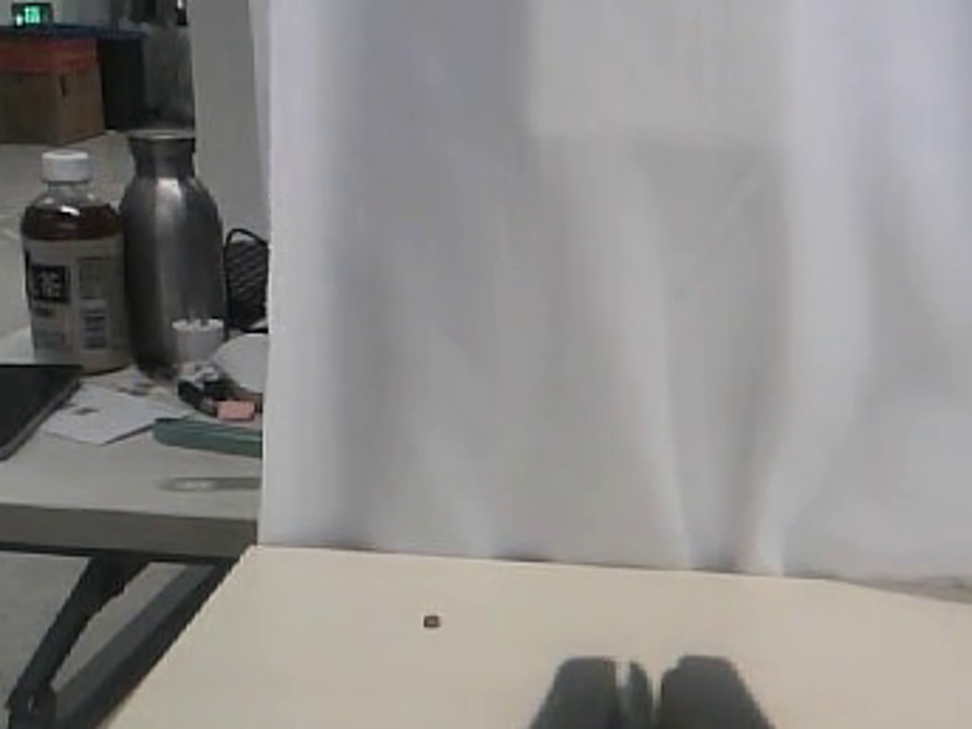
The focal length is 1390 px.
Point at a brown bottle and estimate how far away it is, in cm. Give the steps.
Position in the image: (77, 315)
Opposite edges: (63, 150), (83, 369)
Apparent span = sqrt((83 - 63)^2 + (369 - 150)^2) = 220 px
Actual span ≈ 16.3 cm
Depth = focal length * actual span / apparent span = 1390 * 16.3 / 220 = 103.0 cm
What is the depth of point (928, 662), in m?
0.639
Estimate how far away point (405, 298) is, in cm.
67.6
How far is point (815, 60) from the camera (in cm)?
62.3
